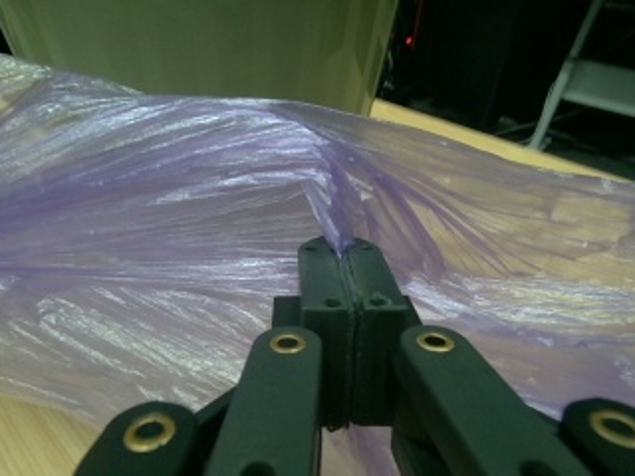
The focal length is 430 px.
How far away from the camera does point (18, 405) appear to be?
0.189 meters

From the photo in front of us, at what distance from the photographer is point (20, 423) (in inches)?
7.24

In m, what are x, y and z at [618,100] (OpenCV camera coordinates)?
(1.102, -0.507, 1.624)

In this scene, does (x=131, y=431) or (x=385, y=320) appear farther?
(x=385, y=320)

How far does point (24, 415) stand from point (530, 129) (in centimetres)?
208.0

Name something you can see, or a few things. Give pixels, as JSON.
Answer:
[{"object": "bag", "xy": [126, 246]}, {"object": "bucket", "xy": [197, 46]}]

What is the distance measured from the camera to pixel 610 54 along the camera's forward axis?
5.515 ft

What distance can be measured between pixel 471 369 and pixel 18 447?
0.199 metres

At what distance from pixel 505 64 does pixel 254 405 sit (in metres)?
1.808

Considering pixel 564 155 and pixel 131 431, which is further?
pixel 564 155

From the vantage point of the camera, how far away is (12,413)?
187mm

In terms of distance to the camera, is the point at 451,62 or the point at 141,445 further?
the point at 451,62

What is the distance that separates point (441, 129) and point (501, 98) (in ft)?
4.850

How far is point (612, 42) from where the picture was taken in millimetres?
1657

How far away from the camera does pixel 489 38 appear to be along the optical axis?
160.3 cm

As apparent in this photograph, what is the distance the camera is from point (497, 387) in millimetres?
60

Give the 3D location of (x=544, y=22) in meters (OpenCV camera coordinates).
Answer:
(0.860, -0.818, 1.665)

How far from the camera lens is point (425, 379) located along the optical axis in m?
0.062
